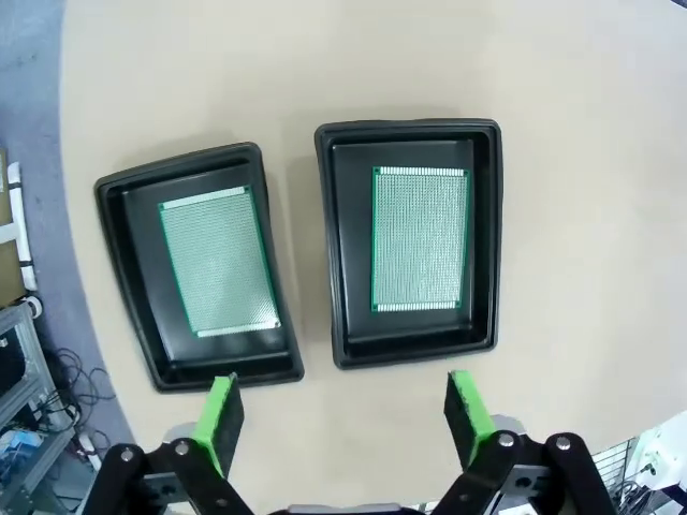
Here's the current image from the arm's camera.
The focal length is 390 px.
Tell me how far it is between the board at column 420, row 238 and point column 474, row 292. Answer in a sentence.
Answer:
The actual distance between the board at column 420, row 238 and point column 474, row 292 is close to 68 mm.
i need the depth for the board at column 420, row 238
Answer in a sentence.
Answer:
Along the camera's viewing axis, the board at column 420, row 238 is 312 mm out.
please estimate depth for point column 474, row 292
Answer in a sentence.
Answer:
Point column 474, row 292 has a depth from the camera of 320 mm.
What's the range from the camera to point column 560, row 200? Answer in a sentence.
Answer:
From the lens, point column 560, row 200 is about 312 mm away.
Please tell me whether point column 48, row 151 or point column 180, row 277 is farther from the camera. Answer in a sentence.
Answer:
In this photo, of point column 48, row 151 and point column 180, row 277, the more distant one is point column 48, row 151.
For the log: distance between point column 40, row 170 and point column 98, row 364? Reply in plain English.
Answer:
Straight-line distance, point column 40, row 170 to point column 98, row 364: 771 mm.
